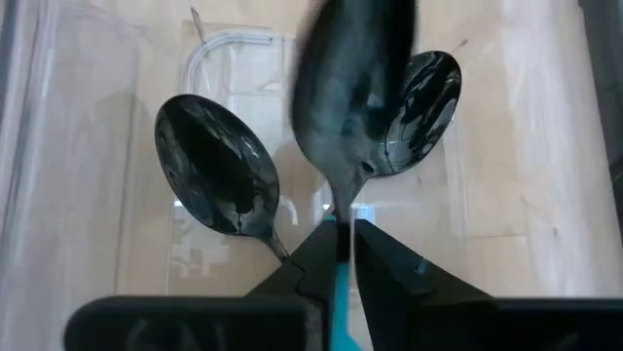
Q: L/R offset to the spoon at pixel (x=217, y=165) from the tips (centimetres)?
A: 4.8cm left
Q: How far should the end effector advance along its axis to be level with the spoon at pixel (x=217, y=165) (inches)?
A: 0.8in
